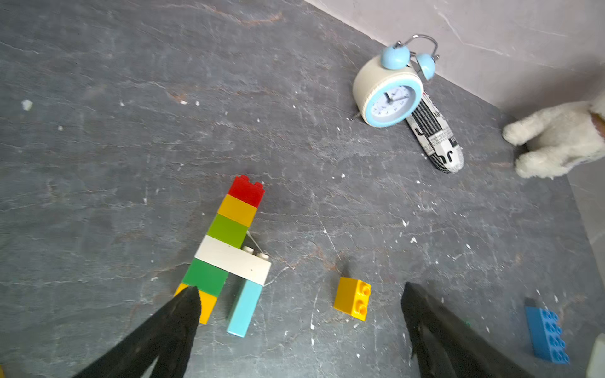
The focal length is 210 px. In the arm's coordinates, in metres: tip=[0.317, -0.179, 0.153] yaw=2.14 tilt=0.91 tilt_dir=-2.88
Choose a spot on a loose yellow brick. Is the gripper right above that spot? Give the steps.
Loose yellow brick: at (353, 298)
Spot straight below the gripper: (258, 287)
Error right in the image ≈ 0.092 m
Error up in the image ≈ -0.012 m
Image right, in the arm's axes = (cos(yaw), sin(yaw)) = (cos(2.14), sin(2.14)) = (-0.539, 0.842)
Image up, in the arm's axes = (-sin(yaw), cos(yaw)) = (-0.842, -0.539)
Move = error right · image right + error up · image up = 0.092 · (-0.539, 0.842) + (-0.012) · (-0.842, -0.539) = (-0.039, 0.084) m
Target = tip + move = (0.317, -0.179) + (-0.039, 0.084) = (0.278, -0.095) m
Distance to move = √((-0.039)² + 0.084²) = 0.093 m
Lined up (within 0.02 m)? 0.093 ≥ 0.02, so no
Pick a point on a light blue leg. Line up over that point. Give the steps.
Light blue leg: at (245, 307)
Spot straight below the gripper: (258, 287)
Error right in the image ≈ -0.011 m
Error up in the image ≈ -0.015 m
Image right, in the arm's axes = (cos(yaw), sin(yaw)) = (cos(2.14), sin(2.14)) = (-0.539, 0.842)
Image up, in the arm's axes = (-sin(yaw), cos(yaw)) = (-0.842, -0.539)
Move = error right · image right + error up · image up = -0.011 · (-0.539, 0.842) + (-0.015) · (-0.842, -0.539) = (0.019, -0.001) m
Target = tip + move = (0.317, -0.179) + (0.019, -0.001) = (0.336, -0.180) m
Distance to move = √(0.019² + (-0.001)²) = 0.019 m
Lined up to begin with (within 0.02 m)? 0.019 < 0.02, so yes
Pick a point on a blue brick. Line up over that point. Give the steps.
Blue brick: at (547, 335)
Spot straight below the gripper: (258, 287)
Error right in the image ≈ 0.420 m
Error up in the image ≈ -0.071 m
Image right, in the arm's axes = (cos(yaw), sin(yaw)) = (cos(2.14), sin(2.14)) = (-0.539, 0.842)
Image up, in the arm's axes = (-sin(yaw), cos(yaw)) = (-0.842, -0.539)
Move = error right · image right + error up · image up = 0.420 · (-0.539, 0.842) + (-0.071) · (-0.842, -0.539) = (-0.167, 0.392) m
Target = tip + move = (0.317, -0.179) + (-0.167, 0.392) = (0.150, 0.213) m
Distance to move = √((-0.167)² + 0.392²) = 0.426 m
Lined up to begin with (within 0.02 m)? 0.426 ≥ 0.02, so no
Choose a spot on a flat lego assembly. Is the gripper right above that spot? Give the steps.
Flat lego assembly: at (229, 248)
Spot straight below the gripper: (258, 287)
Error right in the image ≈ -0.028 m
Error up in the image ≈ 0.030 m
Image right, in the arm's axes = (cos(yaw), sin(yaw)) = (cos(2.14), sin(2.14)) = (-0.539, 0.842)
Image up, in the arm's axes = (-sin(yaw), cos(yaw)) = (-0.842, -0.539)
Move = error right · image right + error up · image up = -0.028 · (-0.539, 0.842) + 0.030 · (-0.842, -0.539) = (-0.010, -0.040) m
Target = tip + move = (0.317, -0.179) + (-0.010, -0.040) = (0.307, -0.219) m
Distance to move = √((-0.010)² + (-0.040)²) = 0.041 m
Lined up (within 0.02 m)? 0.041 ≥ 0.02, so no
